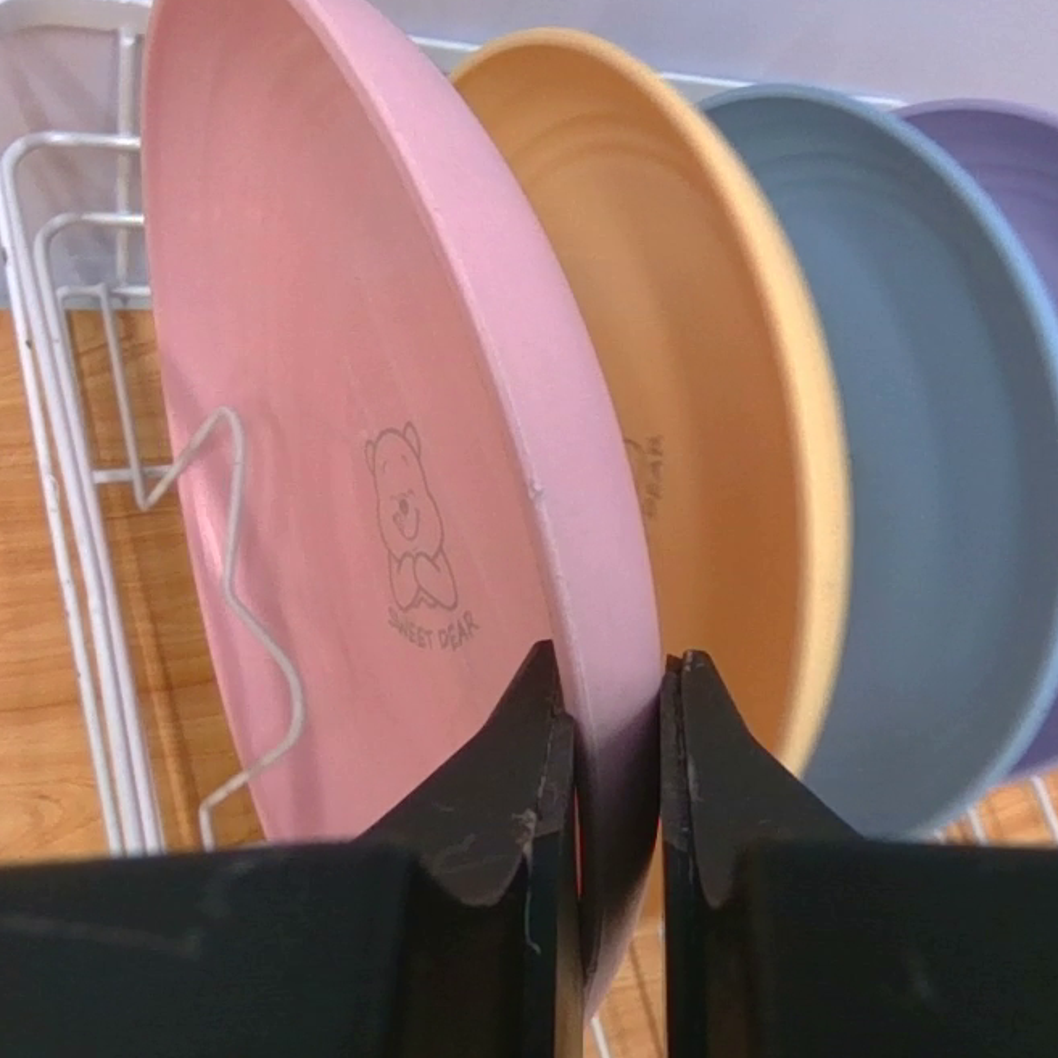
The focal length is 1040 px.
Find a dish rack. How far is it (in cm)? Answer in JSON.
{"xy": [68, 227], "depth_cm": 28.8}
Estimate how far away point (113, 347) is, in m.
0.302
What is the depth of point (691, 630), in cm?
18.7
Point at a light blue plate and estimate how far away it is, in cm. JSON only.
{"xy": [934, 308], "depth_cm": 24.0}
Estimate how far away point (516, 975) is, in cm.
6.8
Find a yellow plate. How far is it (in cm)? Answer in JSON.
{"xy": [641, 190], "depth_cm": 19.1}
